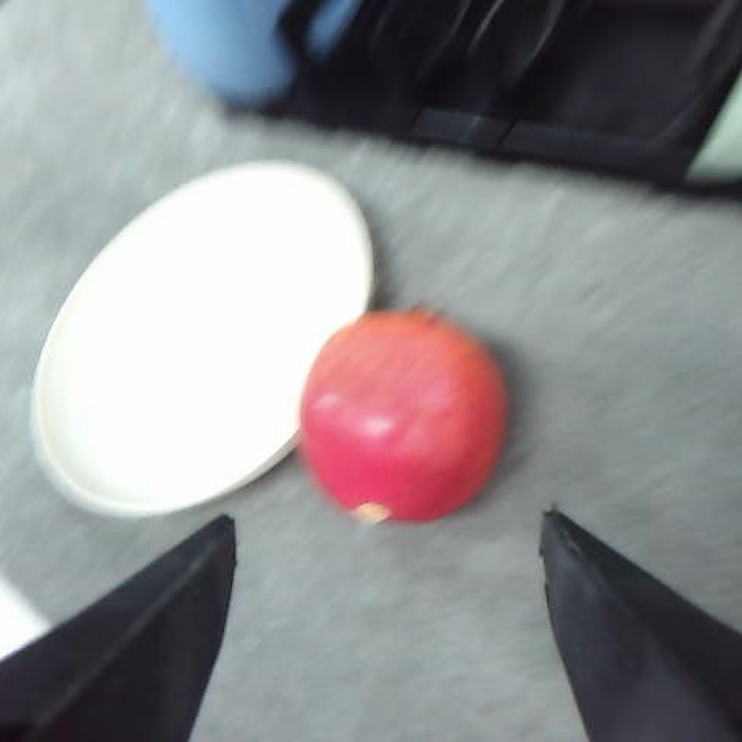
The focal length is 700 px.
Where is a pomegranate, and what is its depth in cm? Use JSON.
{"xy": [404, 416], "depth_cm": 23.3}
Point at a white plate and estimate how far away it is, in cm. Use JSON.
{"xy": [194, 331], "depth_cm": 39.6}
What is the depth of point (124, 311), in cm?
41.7
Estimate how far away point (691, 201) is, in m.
0.300
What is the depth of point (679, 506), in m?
0.247
